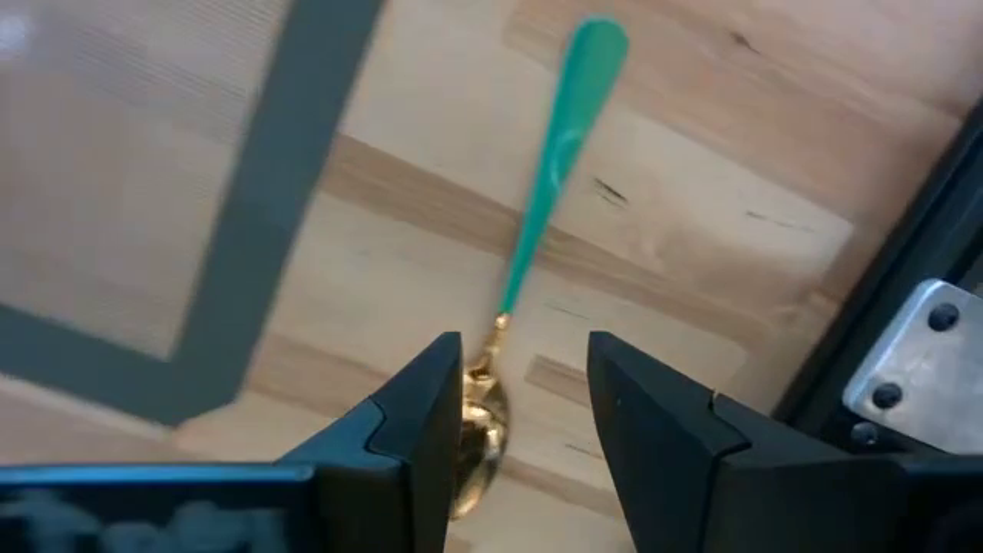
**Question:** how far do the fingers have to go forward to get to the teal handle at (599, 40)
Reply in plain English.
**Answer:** The teal handle at (599, 40) lies ahead of the gripper tips, along the gripper axis, by 6.5 cm.

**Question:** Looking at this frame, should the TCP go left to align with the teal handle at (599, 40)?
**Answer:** nope

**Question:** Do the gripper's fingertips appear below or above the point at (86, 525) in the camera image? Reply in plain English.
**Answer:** In the camera image, the gripper's fingertips are above the point at (86, 525).

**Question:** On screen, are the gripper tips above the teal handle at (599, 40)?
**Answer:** Nope.

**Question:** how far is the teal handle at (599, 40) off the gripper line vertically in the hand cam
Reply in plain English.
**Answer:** The gripper-frame vertical offset from the gripper line to the teal handle at (599, 40) comes out to 6.8 cm up.

